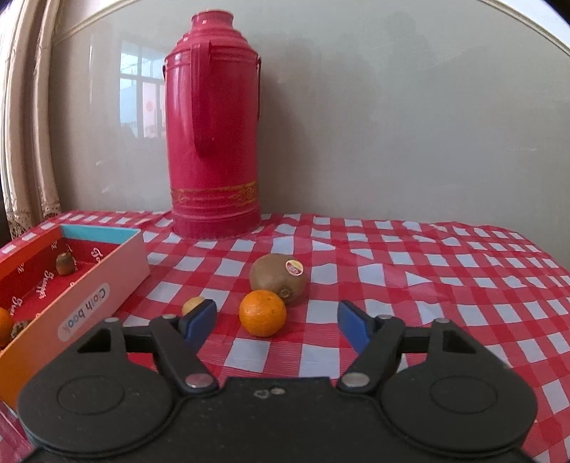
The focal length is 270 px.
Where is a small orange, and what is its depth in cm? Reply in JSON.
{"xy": [262, 313], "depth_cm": 19.6}
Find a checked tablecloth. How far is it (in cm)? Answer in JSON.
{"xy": [427, 278], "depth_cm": 28.2}
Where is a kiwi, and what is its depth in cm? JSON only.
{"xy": [277, 278], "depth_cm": 23.0}
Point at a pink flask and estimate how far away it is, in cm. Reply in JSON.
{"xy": [214, 142], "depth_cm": 32.0}
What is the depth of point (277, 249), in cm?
35.1
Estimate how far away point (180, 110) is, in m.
0.31
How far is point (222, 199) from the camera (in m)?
0.36
